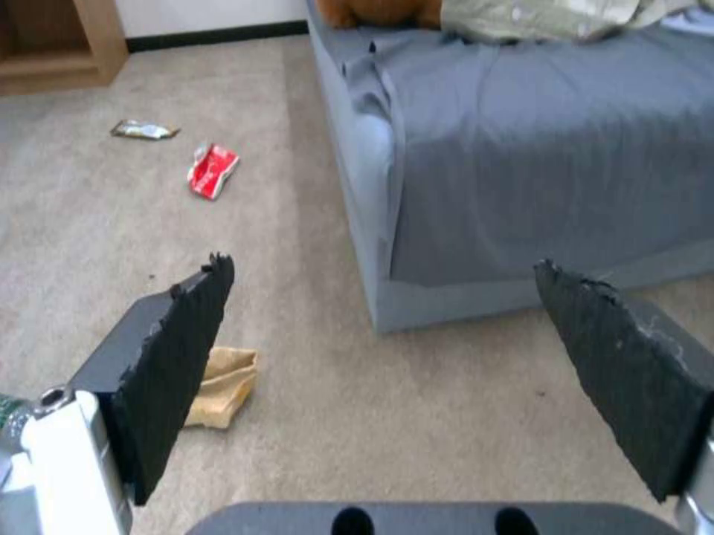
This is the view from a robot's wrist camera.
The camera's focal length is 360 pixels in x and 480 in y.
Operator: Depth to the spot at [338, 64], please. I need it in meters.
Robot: 0.563 meters
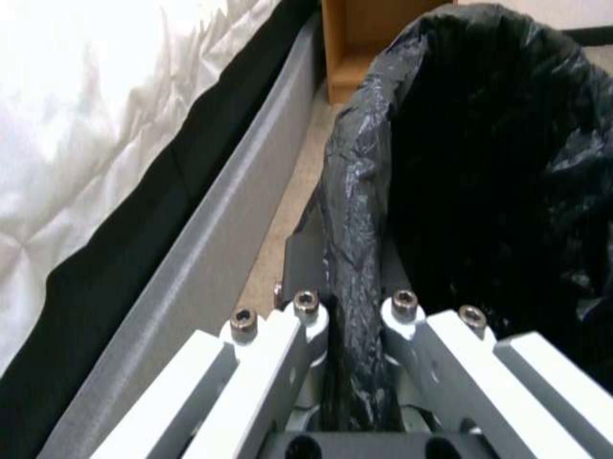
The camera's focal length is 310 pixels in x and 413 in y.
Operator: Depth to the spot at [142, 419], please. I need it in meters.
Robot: 0.063 meters
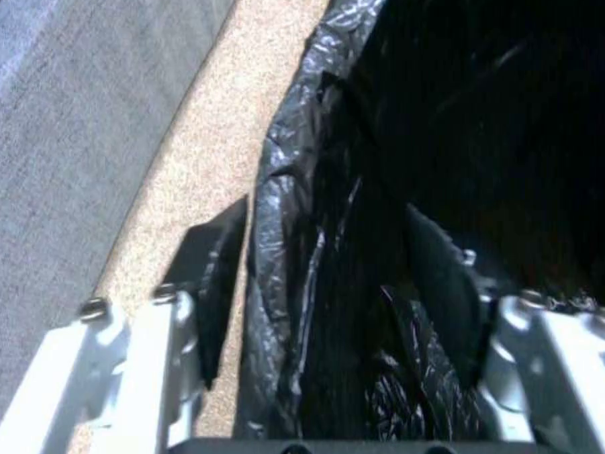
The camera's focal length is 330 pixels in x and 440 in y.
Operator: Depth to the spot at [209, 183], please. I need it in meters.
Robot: 0.395 meters
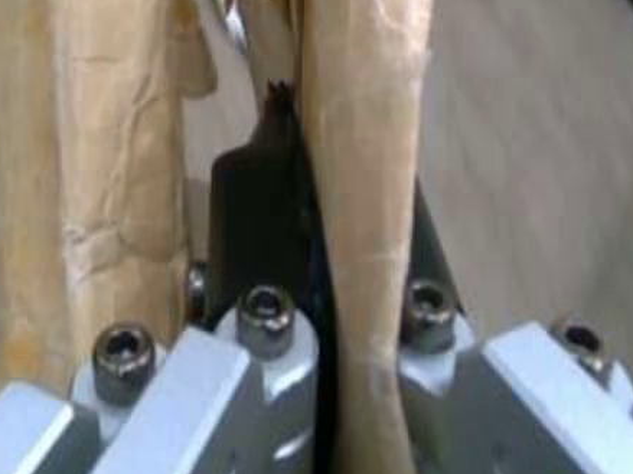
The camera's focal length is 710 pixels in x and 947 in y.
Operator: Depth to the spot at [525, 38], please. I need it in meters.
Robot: 0.993 meters
